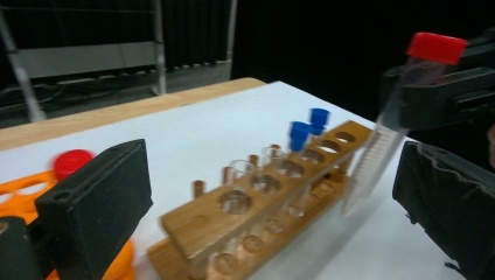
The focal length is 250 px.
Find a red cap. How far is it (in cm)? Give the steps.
Pixel: (437, 48)
Opposite edges: (434, 60), (439, 35)
Size in the image = sqrt((439 - 434)^2 + (60 - 35)^2) = 25 px
Actual size ≈ 1.1 cm
Distance = focal length * actual size / size in the image = 250 * 1.1 / 25 = 11.0 cm
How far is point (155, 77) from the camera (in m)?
2.136
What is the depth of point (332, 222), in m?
0.276
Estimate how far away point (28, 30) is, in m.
1.453
